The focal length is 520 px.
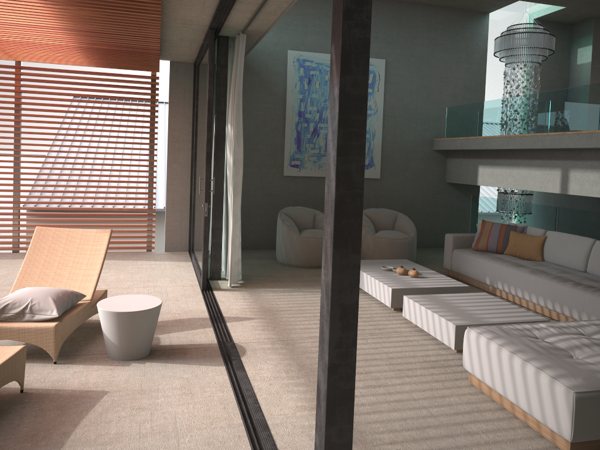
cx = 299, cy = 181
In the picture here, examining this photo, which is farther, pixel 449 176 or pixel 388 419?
pixel 449 176

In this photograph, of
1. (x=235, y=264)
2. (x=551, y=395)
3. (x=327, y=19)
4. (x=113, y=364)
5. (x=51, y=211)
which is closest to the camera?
(x=551, y=395)

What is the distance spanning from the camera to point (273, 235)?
28.1 ft

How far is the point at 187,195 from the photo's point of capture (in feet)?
26.8

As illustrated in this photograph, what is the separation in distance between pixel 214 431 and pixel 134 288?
329cm

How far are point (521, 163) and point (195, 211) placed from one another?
15.4ft

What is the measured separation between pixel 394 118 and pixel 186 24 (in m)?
4.45

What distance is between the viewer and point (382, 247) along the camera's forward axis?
7437 millimetres

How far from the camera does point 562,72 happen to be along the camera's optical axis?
9.92 m

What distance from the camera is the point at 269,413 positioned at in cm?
308

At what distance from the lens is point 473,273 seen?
6439 mm

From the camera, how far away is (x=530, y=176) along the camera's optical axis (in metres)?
7.25

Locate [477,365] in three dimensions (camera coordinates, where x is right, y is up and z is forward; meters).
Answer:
(1.18, -1.22, 3.44)

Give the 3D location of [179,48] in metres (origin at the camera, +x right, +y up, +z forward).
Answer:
(-1.64, 1.80, 7.01)

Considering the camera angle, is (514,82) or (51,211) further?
(51,211)

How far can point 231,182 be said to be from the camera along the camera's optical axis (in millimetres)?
6080

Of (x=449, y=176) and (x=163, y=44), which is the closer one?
(x=163, y=44)

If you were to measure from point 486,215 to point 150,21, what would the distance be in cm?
654

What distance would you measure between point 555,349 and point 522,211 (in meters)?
5.30

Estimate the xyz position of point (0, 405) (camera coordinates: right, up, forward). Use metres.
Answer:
(-1.79, -1.34, 3.09)

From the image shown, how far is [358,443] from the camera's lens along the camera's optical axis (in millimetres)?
2786

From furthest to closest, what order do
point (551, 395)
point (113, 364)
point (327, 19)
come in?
point (327, 19) > point (113, 364) > point (551, 395)

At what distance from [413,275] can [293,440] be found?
3216 mm
